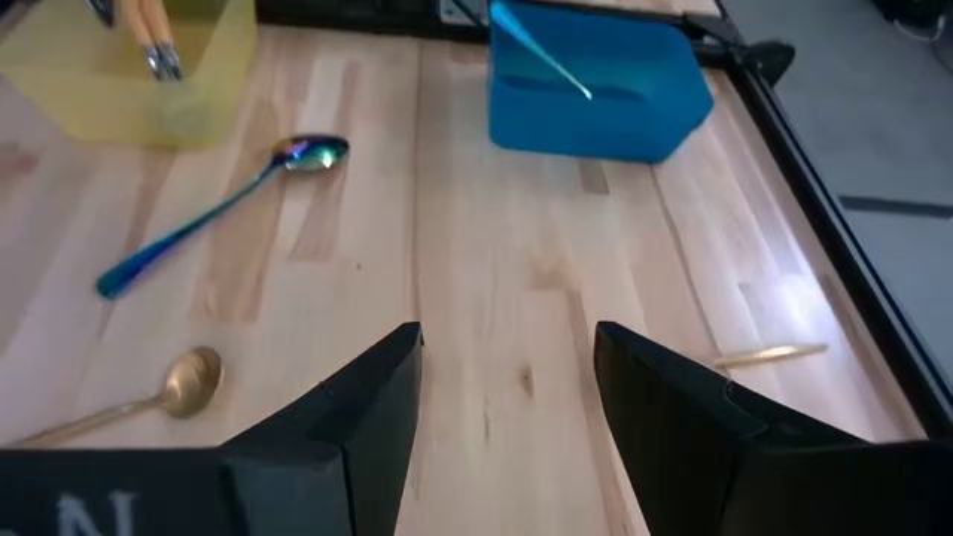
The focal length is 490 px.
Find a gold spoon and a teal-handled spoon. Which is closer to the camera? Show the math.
Gold spoon: at (194, 377), depth ≈ 27.2 cm
Teal-handled spoon: at (308, 151), depth ≈ 37.3 cm
Compare the depths: 27.2 < 37.3
Answer: gold spoon
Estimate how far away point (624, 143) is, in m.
0.42
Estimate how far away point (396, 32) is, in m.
0.50
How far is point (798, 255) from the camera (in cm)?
40.2
